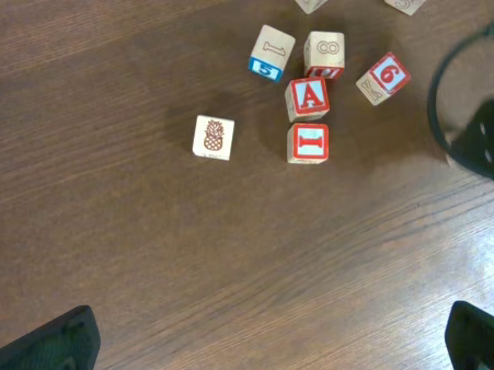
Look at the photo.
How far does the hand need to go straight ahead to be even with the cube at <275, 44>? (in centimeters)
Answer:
25.4 centimeters.
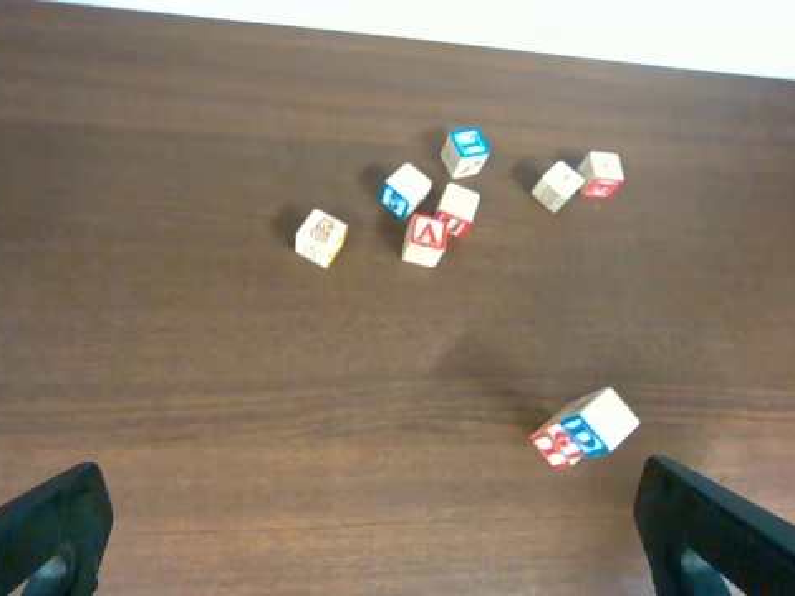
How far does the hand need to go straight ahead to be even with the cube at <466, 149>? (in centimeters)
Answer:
43.0 centimeters.
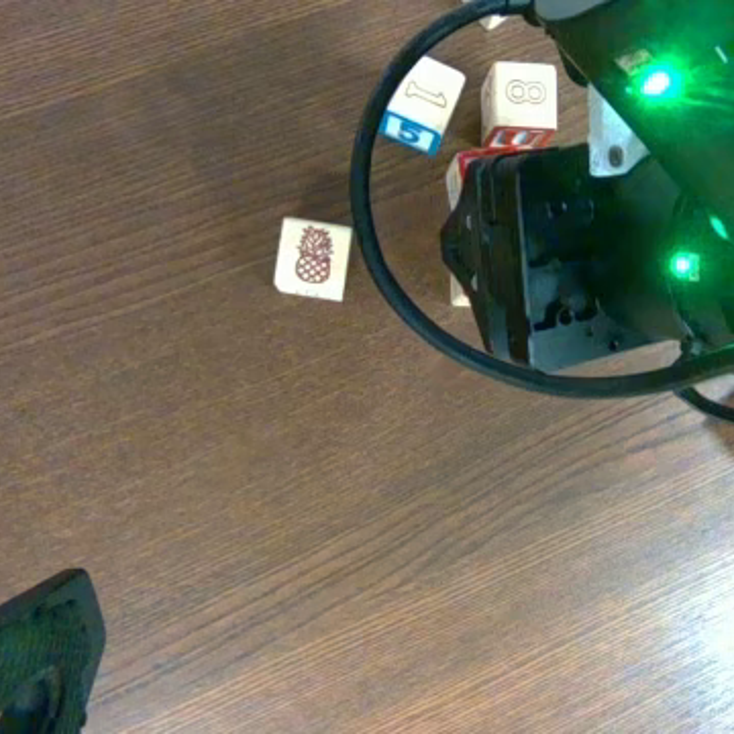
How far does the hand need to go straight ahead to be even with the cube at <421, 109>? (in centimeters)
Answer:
24.9 centimeters.
